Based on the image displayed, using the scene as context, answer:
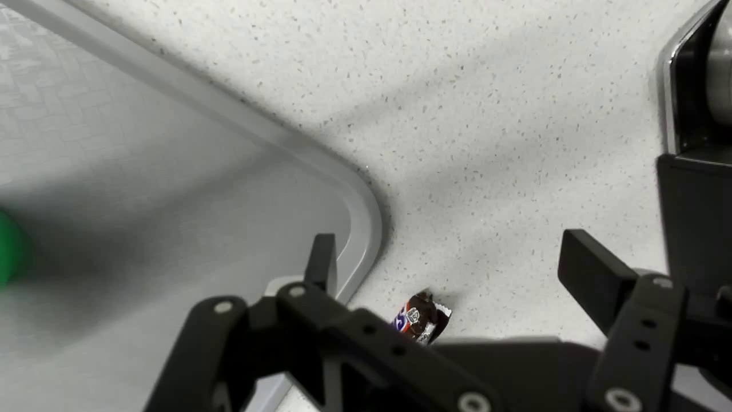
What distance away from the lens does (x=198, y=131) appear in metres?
0.256

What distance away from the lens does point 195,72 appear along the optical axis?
0.248 meters

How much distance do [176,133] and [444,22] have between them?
183 millimetres

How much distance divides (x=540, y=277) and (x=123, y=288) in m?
0.324

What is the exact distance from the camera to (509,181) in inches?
12.81

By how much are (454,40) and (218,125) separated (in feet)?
0.533

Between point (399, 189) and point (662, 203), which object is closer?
point (399, 189)

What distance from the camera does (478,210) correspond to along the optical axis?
327mm

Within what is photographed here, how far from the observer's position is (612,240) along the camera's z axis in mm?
371

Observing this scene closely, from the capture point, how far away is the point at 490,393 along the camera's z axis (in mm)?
73

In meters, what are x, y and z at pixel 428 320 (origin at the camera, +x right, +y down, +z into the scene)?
(0.046, 0.088, 0.322)

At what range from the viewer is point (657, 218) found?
1.227 feet

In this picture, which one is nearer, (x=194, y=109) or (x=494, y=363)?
(x=494, y=363)

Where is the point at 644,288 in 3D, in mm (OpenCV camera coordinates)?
(76, 23, 116)

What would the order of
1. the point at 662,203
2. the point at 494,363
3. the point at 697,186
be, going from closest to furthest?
the point at 494,363, the point at 697,186, the point at 662,203

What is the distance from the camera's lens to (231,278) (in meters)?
0.292

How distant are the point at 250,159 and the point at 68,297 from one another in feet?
0.477
